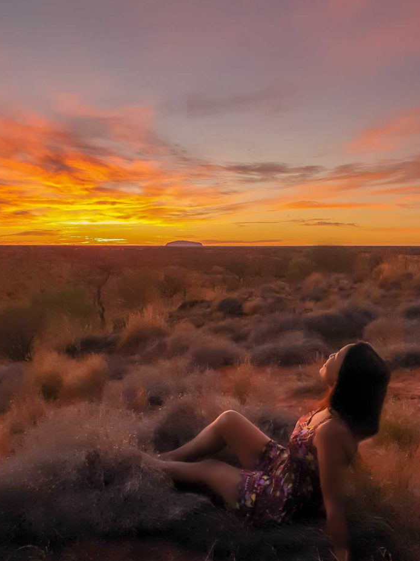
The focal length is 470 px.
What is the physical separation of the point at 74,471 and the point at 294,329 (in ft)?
26.2

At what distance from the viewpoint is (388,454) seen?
4.18 m

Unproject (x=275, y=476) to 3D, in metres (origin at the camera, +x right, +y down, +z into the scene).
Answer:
(0.43, 1.28, 3.10)

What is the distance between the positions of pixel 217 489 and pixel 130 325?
296 inches

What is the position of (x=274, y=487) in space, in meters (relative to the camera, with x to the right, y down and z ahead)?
(0.42, 1.35, 3.08)

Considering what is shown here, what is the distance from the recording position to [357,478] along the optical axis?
3.38 metres

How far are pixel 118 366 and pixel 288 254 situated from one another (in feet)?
170

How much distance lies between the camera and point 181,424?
4.86 m

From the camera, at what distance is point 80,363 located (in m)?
8.15

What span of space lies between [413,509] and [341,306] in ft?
30.1

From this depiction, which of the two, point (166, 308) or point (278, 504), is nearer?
point (278, 504)

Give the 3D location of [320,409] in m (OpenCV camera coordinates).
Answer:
(0.72, 0.84, 3.08)

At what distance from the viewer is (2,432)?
5.42 metres

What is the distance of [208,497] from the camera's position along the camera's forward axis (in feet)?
11.2

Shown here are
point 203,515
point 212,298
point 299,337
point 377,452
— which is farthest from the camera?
point 212,298

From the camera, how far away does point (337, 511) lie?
255 cm

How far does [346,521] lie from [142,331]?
8.21 metres

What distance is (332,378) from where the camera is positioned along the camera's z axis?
2831 millimetres

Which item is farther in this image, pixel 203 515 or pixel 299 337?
pixel 299 337

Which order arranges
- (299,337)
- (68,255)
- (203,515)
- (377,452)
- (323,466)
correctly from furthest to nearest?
(68,255), (299,337), (377,452), (203,515), (323,466)

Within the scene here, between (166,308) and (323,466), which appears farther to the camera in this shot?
(166,308)

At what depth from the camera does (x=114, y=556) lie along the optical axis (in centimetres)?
288

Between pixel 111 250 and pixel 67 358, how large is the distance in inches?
2596
